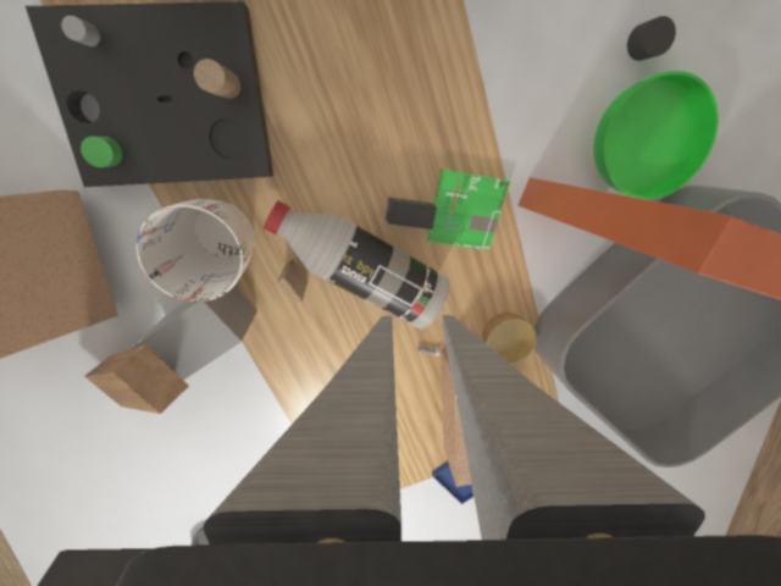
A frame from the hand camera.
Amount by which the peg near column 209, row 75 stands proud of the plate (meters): 0.046
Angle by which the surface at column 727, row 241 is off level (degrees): 1
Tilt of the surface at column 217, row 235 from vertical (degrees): 90
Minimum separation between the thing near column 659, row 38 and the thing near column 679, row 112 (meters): 0.014
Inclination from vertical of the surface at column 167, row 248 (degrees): 6
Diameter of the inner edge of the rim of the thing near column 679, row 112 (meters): 0.111
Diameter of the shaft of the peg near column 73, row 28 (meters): 0.016
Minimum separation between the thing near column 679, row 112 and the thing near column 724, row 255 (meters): 0.017
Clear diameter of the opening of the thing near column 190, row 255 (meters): 0.076
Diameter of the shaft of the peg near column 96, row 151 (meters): 0.024
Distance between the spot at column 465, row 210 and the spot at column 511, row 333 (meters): 0.161
